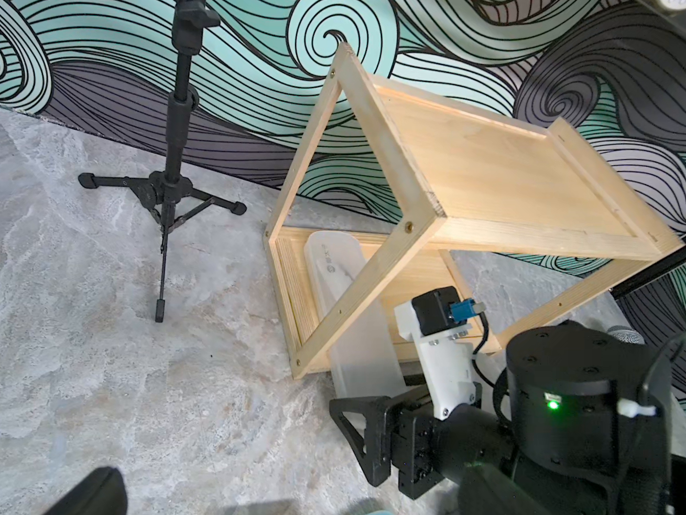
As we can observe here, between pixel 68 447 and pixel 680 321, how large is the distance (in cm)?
100.0

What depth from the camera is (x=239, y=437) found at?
30.0 centimetres

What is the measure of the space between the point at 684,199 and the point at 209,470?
85.7 cm

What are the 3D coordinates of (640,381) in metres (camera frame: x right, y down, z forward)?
(0.139, 0.056, 0.186)

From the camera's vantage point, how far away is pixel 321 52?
17.28 inches

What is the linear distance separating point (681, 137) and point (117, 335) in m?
0.797

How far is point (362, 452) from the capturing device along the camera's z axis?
30.0 centimetres

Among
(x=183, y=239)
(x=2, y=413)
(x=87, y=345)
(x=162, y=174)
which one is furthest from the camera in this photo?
(x=183, y=239)

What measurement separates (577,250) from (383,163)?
0.560 ft

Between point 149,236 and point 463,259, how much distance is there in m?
0.493

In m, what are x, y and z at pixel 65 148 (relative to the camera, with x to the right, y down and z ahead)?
(-0.333, -0.123, 0.388)

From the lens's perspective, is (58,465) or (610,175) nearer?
(58,465)

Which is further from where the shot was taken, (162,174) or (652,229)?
(652,229)

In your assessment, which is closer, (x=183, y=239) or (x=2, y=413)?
(x=2, y=413)

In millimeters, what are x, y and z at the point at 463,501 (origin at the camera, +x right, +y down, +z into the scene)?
(32, 62, 96)

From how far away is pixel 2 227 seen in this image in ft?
0.990

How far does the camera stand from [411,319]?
1.013 ft

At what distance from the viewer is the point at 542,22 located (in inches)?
18.13

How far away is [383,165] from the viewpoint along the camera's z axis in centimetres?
24.9

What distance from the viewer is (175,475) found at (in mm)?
259

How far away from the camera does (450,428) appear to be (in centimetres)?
28.3

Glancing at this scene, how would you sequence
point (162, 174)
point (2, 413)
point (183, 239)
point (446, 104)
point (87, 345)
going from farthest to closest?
point (183, 239) > point (446, 104) > point (162, 174) > point (87, 345) > point (2, 413)

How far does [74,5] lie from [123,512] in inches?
18.71
